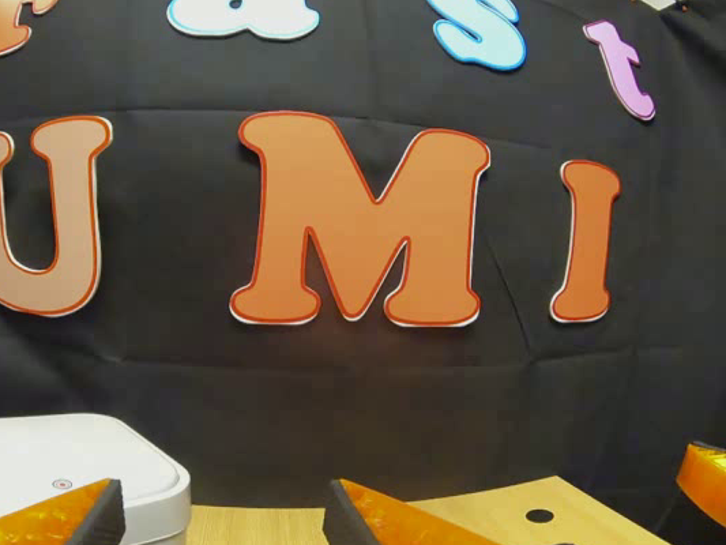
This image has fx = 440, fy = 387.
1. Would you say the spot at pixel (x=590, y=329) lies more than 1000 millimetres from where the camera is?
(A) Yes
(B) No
B
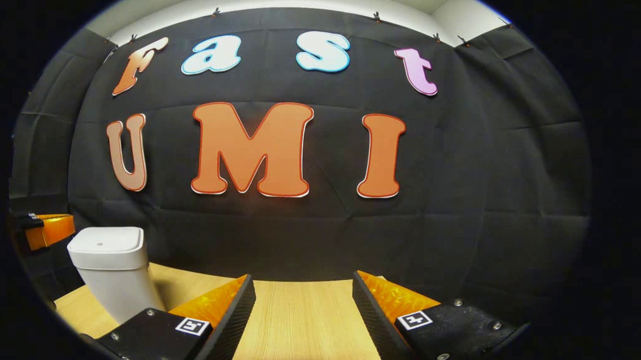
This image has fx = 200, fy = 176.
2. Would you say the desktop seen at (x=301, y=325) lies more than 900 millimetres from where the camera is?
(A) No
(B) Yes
A
